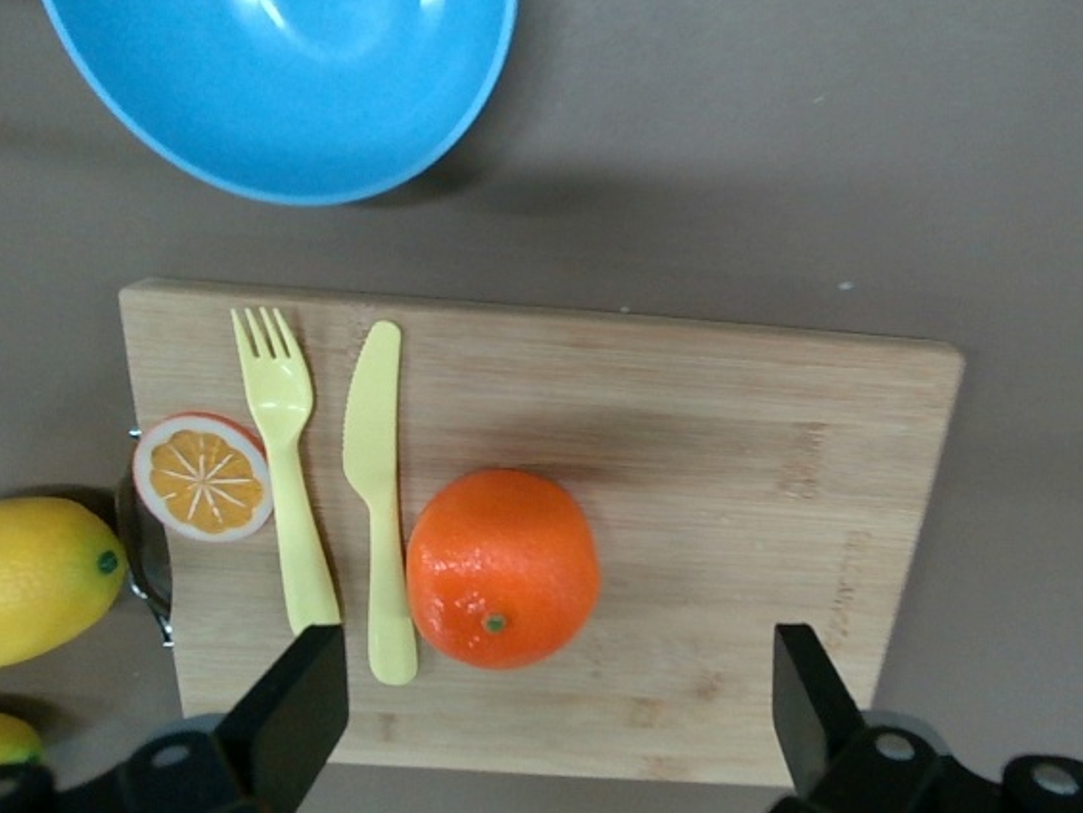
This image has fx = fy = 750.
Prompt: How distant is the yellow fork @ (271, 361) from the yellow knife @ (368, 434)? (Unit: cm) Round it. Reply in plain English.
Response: Around 5 cm.

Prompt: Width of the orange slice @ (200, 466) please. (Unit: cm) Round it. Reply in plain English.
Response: My estimate is 6 cm.

